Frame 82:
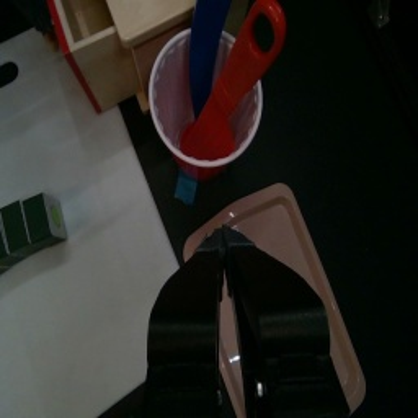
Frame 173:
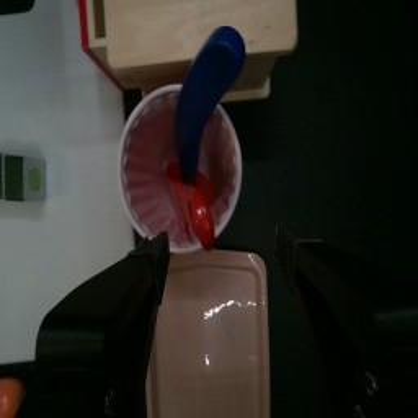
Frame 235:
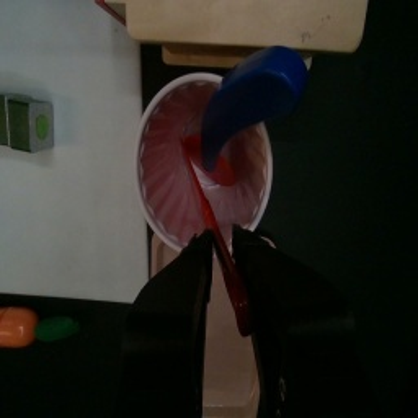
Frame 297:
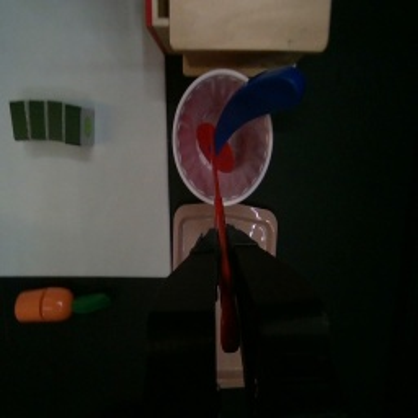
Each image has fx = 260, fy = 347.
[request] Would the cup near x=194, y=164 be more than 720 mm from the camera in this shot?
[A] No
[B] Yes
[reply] A
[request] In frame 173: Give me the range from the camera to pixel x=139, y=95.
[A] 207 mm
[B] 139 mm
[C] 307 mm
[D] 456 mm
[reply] C
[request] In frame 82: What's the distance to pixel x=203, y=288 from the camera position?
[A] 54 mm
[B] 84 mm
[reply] B
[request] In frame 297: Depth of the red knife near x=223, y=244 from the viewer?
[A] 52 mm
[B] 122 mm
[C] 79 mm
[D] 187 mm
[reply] B
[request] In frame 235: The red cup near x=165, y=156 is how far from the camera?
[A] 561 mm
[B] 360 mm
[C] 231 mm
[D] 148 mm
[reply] C
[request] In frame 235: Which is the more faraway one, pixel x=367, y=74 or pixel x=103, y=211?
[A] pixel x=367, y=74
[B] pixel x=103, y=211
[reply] B
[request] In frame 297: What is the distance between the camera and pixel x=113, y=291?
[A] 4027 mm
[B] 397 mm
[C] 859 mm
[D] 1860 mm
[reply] B
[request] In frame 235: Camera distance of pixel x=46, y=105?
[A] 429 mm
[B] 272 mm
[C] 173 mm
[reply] B
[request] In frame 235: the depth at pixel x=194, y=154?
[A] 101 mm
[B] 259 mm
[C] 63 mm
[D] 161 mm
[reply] B
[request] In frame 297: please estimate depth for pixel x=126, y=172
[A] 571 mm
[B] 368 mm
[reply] B
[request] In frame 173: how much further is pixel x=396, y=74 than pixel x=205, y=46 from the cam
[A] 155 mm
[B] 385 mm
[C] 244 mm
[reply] A
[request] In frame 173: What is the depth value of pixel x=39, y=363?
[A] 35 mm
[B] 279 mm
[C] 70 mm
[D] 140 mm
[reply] C
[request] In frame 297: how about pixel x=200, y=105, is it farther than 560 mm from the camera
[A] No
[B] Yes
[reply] A
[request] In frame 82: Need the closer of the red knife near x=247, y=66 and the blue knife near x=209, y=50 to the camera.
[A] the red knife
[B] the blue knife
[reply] A
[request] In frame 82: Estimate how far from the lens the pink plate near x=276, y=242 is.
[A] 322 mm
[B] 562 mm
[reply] A
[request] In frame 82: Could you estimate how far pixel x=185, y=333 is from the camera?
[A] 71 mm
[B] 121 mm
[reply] A
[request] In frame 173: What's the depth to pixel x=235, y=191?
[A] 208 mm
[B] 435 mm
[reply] A
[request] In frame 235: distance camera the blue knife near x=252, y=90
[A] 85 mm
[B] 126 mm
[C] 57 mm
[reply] B
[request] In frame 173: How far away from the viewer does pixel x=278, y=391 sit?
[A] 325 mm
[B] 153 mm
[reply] A
